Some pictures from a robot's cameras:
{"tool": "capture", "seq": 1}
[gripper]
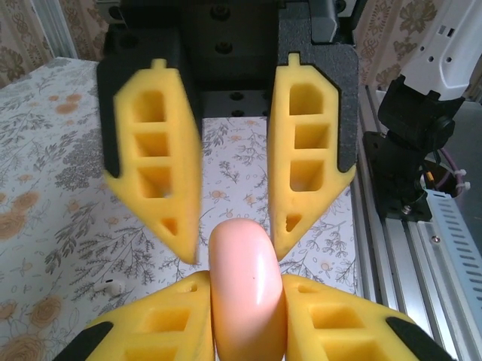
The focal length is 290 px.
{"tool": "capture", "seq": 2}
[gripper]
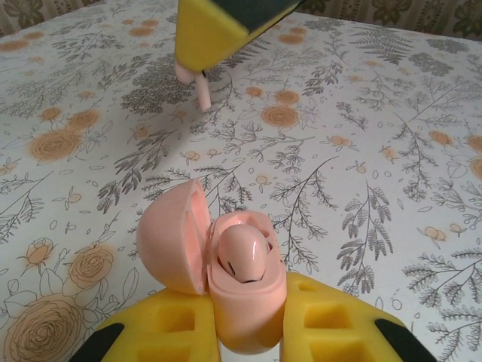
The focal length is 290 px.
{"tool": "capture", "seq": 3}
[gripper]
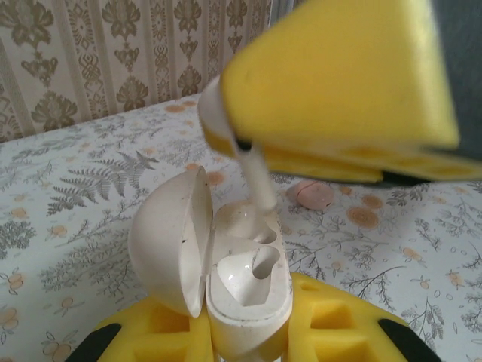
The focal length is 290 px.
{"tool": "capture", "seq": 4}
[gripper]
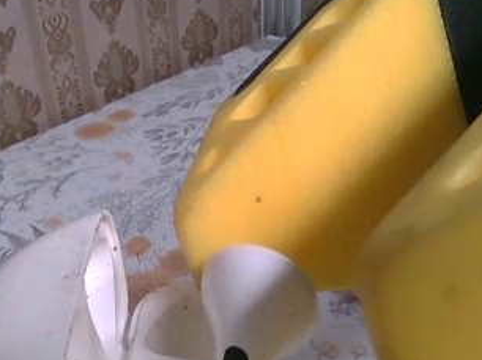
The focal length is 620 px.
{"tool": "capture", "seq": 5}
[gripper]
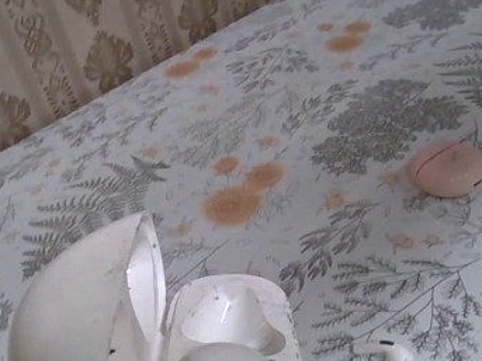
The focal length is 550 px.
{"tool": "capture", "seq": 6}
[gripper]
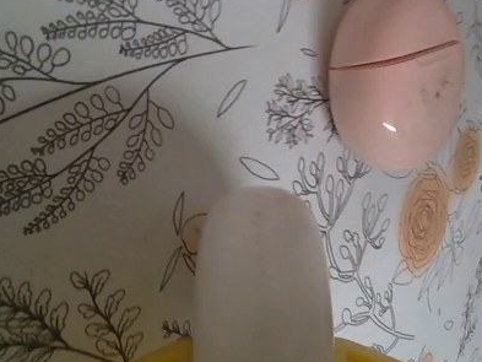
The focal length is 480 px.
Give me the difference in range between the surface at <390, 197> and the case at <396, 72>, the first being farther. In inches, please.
around 1.7 inches
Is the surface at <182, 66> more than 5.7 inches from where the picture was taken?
no
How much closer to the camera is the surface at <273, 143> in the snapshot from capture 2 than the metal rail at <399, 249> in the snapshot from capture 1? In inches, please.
3.5 inches
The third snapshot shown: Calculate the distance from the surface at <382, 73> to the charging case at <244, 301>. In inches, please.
around 2.1 inches
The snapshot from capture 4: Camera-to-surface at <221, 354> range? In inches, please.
around 2.8 inches
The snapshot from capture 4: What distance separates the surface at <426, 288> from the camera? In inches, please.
around 1.8 inches
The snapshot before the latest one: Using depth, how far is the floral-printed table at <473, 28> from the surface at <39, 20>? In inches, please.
around 17.5 inches
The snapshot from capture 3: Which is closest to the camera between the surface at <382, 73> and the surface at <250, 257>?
the surface at <382, 73>
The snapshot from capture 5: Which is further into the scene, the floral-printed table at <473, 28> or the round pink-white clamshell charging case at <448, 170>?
the floral-printed table
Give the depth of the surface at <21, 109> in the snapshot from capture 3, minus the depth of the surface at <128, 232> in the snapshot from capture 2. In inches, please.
9.2 inches
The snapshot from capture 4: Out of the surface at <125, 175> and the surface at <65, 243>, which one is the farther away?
the surface at <125, 175>
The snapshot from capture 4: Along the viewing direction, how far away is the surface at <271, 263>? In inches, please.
around 3.0 inches
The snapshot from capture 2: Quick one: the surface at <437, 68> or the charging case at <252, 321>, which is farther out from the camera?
the surface at <437, 68>
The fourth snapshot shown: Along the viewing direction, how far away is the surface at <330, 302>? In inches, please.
around 15.8 inches
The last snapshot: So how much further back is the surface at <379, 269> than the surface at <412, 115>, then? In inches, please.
around 1.5 inches
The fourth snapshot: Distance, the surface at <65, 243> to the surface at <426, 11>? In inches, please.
around 2.7 inches
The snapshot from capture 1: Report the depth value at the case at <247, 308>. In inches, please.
around 2.8 inches
